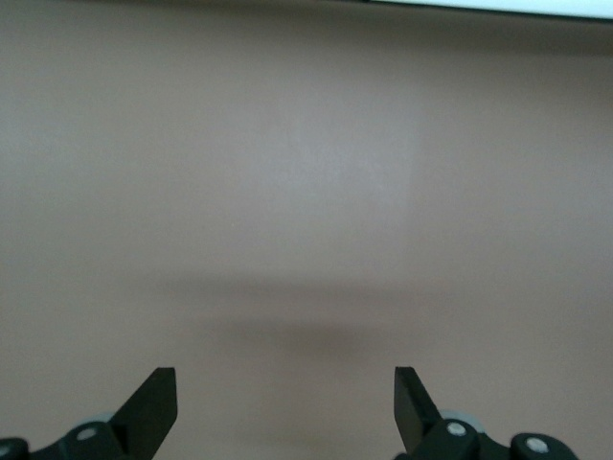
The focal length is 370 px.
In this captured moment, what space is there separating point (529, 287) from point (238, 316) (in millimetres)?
471

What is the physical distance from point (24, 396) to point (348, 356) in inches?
21.05

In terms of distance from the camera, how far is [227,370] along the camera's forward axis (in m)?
0.602

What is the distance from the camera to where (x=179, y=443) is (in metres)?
0.605

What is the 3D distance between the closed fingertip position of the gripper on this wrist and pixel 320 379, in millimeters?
472

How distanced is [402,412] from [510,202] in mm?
547

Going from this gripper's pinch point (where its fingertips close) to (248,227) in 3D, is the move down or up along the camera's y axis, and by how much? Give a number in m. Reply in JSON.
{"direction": "up", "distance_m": 0.073}

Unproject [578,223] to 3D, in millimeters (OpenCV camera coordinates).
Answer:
(432, -17, 592)

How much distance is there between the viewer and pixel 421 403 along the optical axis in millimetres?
119

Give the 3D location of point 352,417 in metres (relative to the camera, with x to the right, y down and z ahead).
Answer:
(0.071, 0.300, 0.604)

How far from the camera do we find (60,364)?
1.979ft

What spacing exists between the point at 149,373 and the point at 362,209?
0.436 m

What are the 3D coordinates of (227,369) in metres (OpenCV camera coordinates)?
(-0.133, 0.220, 0.602)

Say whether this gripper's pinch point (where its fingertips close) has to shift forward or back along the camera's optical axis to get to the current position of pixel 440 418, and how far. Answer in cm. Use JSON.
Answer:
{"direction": "back", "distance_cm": 4.8}

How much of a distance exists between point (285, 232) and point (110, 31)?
1.387ft

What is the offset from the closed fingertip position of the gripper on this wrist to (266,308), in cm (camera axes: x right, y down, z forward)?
(-5.8, 5.7, 43.4)

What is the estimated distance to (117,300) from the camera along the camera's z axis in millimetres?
599

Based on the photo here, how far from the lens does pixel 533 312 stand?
598 millimetres

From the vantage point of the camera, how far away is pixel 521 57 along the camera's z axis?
0.583 metres

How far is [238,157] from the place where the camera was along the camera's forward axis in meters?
0.590

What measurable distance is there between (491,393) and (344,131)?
0.488 metres

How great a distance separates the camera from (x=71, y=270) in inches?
23.52
